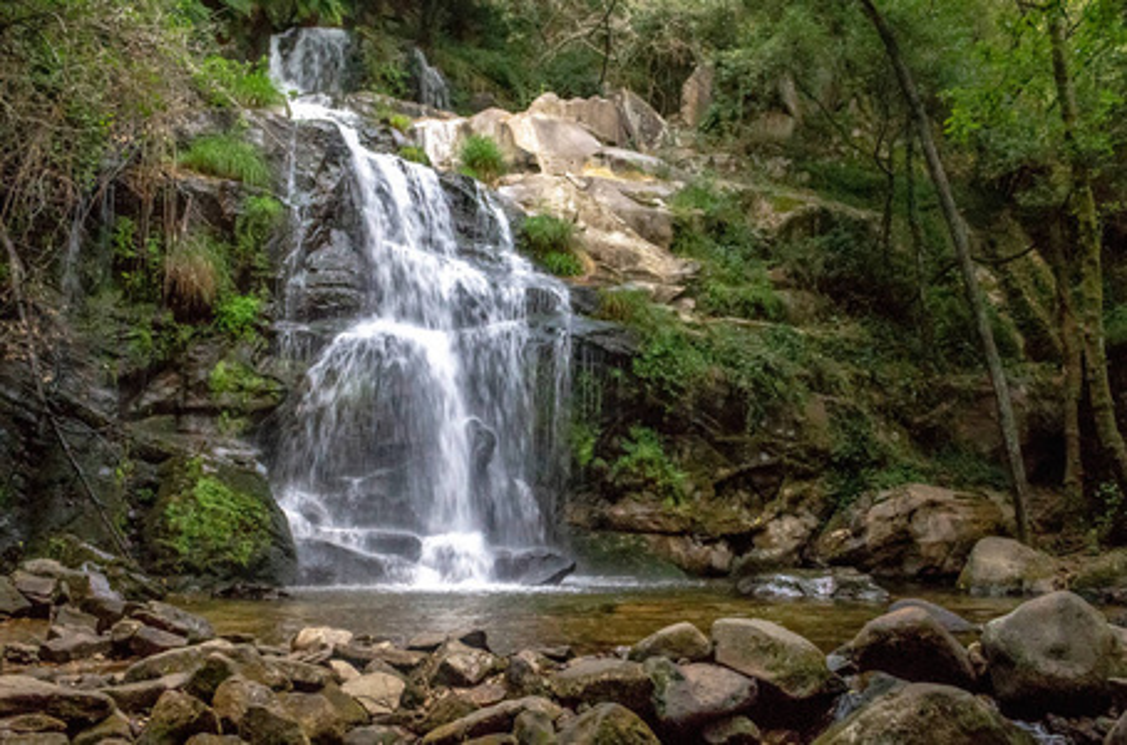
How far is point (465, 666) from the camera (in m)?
3.581
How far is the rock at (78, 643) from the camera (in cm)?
364.8
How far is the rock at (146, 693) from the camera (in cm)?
289.6
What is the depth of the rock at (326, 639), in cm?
404.7
